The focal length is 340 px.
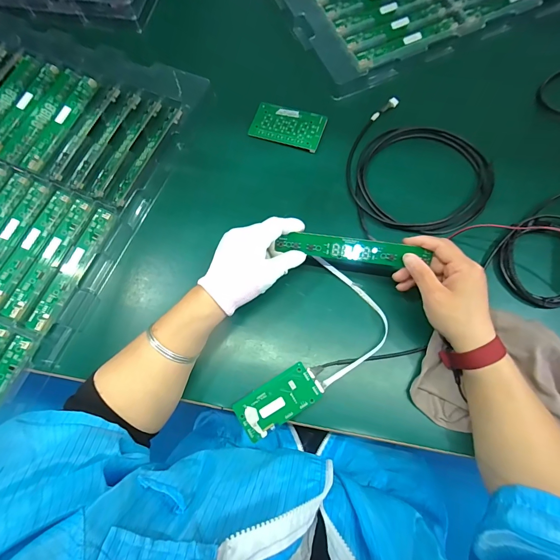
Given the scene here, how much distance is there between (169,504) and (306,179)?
0.408 m

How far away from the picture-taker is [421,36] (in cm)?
52.3

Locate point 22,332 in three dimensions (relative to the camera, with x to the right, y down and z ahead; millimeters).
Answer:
(-321, 65, 421)

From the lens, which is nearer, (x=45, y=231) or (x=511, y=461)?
(x=511, y=461)

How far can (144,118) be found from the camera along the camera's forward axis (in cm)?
50.8

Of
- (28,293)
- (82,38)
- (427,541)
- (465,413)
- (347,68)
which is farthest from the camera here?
(82,38)

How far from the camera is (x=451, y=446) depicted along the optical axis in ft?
1.218

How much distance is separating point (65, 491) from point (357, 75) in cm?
59.0

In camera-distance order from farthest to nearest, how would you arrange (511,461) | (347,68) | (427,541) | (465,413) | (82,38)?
(82,38) → (347,68) → (465,413) → (511,461) → (427,541)

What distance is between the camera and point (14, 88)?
0.530m

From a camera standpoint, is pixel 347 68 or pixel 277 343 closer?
pixel 277 343

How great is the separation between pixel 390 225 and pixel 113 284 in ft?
1.237

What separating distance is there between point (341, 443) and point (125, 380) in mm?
279

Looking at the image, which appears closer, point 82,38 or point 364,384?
point 364,384

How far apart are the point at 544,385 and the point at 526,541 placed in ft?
0.515

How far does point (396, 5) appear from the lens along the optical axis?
1.771 ft

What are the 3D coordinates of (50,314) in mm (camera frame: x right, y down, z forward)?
(-291, 43, 427)

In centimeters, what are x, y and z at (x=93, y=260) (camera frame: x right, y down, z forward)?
(-24.9, -2.6, 45.1)

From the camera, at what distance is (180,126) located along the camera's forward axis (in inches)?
19.67

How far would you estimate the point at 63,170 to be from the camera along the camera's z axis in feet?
1.602

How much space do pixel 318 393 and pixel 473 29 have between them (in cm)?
58.4

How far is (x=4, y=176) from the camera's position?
48.4 cm

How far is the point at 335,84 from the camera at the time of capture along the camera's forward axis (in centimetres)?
50.9
